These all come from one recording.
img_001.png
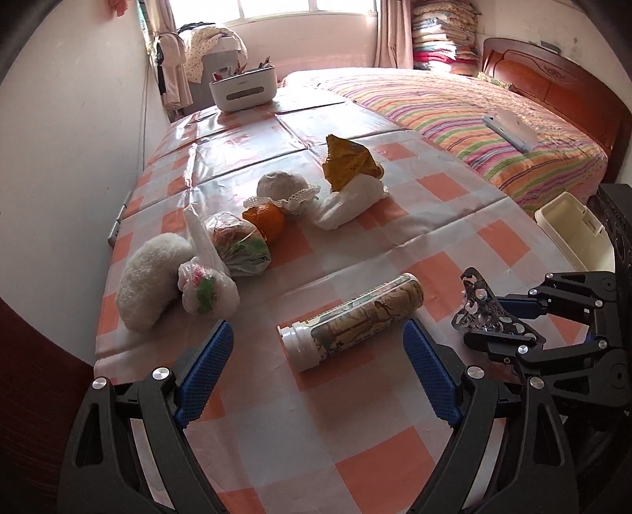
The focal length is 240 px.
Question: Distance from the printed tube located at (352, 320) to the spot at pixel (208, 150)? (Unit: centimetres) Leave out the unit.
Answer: 46.7

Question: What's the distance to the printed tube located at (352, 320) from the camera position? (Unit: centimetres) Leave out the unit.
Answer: 15.0

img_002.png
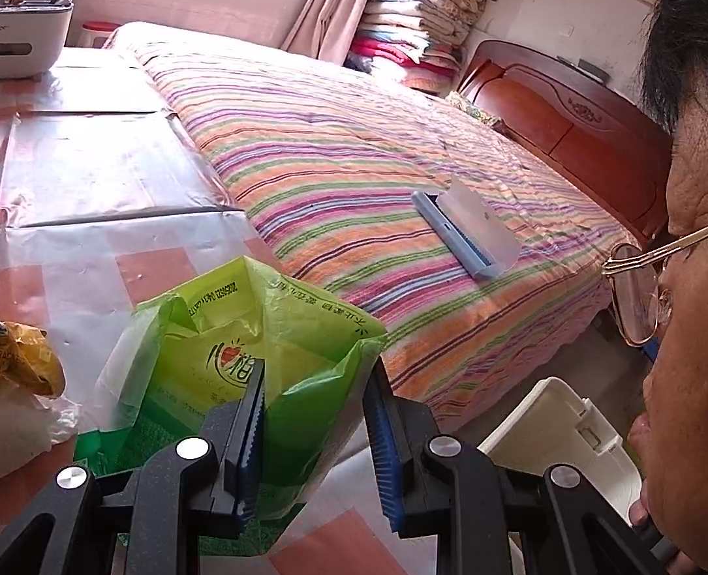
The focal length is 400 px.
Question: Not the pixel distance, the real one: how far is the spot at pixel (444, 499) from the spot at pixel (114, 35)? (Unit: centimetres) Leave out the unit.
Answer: 152.4

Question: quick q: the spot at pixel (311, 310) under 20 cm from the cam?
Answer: Yes.

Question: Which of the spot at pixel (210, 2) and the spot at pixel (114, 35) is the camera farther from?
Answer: spot at pixel (210, 2)

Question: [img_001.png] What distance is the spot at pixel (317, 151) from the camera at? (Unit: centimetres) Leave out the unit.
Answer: 36.5

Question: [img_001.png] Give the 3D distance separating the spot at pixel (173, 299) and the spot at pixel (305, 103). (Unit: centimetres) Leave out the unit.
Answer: 61.9

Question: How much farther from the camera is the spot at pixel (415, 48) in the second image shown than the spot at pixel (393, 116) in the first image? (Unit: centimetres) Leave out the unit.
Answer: 168.3

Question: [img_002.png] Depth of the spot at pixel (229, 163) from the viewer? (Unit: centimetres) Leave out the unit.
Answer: 47.3

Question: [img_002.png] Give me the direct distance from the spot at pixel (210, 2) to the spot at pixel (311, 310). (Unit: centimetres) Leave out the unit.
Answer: 276.9

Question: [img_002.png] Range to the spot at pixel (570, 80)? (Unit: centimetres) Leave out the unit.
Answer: 190.7

